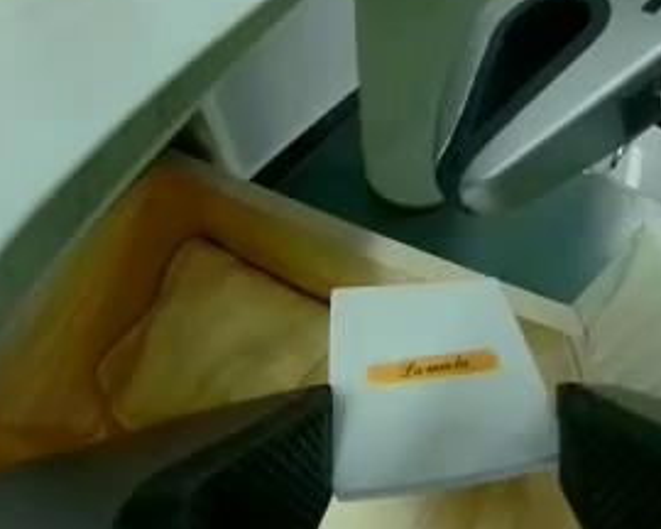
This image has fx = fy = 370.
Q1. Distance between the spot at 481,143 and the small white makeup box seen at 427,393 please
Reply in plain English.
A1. Close to 7.8 centimetres.

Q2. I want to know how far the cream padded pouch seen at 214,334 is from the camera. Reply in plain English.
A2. Its depth is about 28.0 centimetres.

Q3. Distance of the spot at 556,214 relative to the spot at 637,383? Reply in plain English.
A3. Approximately 98.9 centimetres.

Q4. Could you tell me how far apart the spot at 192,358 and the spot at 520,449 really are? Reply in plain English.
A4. Straight line: 23.7 centimetres.

